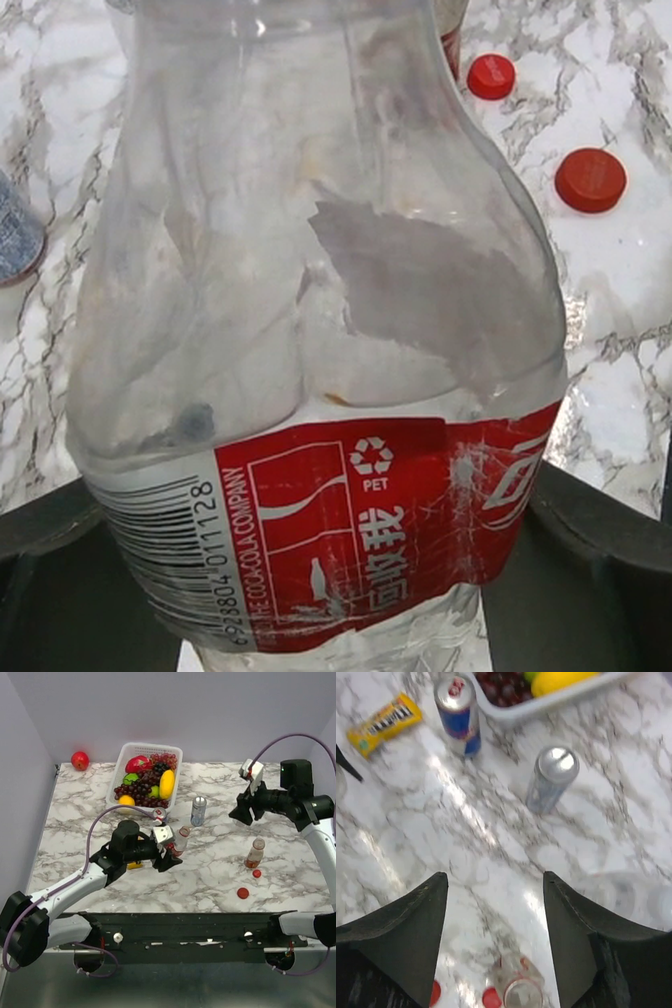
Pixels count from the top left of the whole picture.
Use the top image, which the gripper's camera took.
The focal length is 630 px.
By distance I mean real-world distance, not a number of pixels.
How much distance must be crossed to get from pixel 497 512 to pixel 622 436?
26.3cm

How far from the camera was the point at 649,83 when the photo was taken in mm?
406

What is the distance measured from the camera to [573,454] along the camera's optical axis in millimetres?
308

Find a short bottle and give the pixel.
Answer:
[312,323]

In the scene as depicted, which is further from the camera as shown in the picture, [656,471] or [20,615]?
[656,471]

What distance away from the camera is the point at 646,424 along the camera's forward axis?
31.3cm

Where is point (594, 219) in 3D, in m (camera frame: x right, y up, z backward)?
(0.152, 0.069, -0.364)

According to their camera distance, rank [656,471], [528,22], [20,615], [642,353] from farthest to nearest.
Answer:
[528,22]
[642,353]
[656,471]
[20,615]

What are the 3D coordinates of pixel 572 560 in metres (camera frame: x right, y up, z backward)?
(0.027, -0.026, -0.071)

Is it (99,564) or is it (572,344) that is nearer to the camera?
(99,564)

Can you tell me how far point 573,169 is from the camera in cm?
36.5

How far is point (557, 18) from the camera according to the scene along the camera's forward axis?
431mm

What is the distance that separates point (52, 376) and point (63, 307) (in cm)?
4.0

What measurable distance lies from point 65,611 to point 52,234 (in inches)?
12.85

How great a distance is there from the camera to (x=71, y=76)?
41.2cm

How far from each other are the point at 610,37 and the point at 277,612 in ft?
1.520

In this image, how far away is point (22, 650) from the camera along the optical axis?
0.069m

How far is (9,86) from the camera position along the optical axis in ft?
1.343
